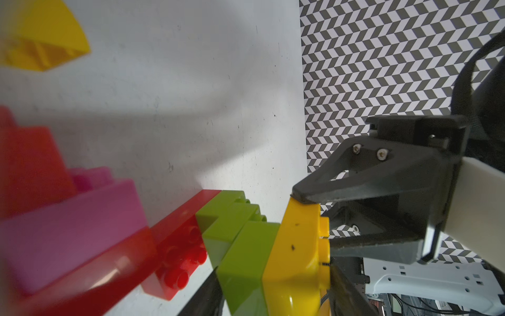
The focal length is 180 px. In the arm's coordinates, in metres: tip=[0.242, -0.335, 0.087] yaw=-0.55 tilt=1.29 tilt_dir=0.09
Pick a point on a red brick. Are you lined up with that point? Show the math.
Red brick: at (180, 245)
Where the gripper would land, going straight down: (200, 260)
Gap right in the image ≈ -0.013 m
Gap up in the image ≈ 0.011 m
Image right, in the arm's axes = (cos(yaw), sin(yaw)) = (cos(-0.55), sin(-0.55)) = (0.853, -0.523)
Image up, in the arm's axes = (-sin(yaw), cos(yaw)) = (0.523, 0.853)
Move = gap right × image right + gap up × image up = -0.013 × (0.853, -0.523) + 0.011 × (0.523, 0.853) = (-0.005, 0.016) m
Target = tip + move = (0.242, -0.335) + (-0.005, 0.016) = (0.237, -0.319) m
Length of the move = √((-0.005)² + 0.016²) = 0.017 m
Lined up (within 0.02 m)? 0.017 < 0.02, so yes
